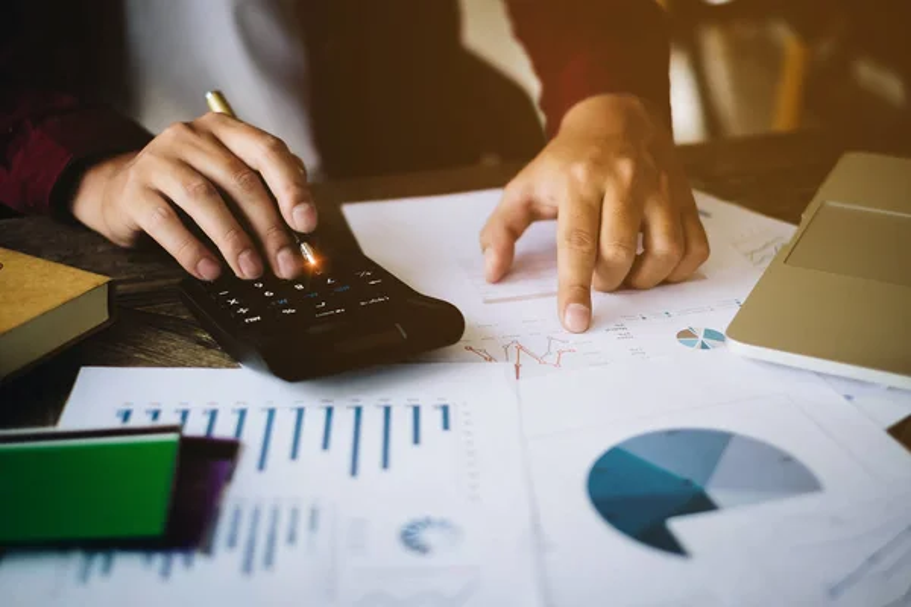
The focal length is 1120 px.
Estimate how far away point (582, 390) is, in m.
0.595
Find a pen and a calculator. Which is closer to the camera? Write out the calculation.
Pen: at (226, 110), depth ≈ 75.9 cm
Calculator: at (321, 319), depth ≈ 61.3 cm
Depths: 61.3 < 75.9
Answer: calculator
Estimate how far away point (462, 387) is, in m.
0.598
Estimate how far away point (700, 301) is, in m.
0.685
